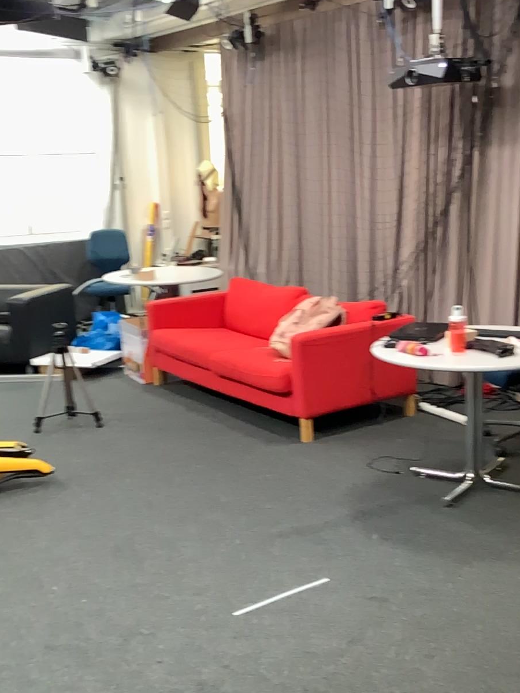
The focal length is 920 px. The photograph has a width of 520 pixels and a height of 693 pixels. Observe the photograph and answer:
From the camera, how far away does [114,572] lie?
3746 millimetres

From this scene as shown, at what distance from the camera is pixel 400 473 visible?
15.6 feet

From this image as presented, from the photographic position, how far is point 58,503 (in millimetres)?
4580

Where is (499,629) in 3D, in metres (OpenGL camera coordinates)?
(0.83, -0.98, -3.11)

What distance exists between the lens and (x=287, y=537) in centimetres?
402

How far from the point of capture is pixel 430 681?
283 centimetres

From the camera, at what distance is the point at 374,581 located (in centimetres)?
354

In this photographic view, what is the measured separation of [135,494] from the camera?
15.3 feet

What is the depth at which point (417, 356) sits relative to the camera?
4238 millimetres

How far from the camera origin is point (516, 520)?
4040 mm

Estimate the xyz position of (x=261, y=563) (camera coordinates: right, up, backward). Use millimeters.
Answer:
(6, -895, -3763)
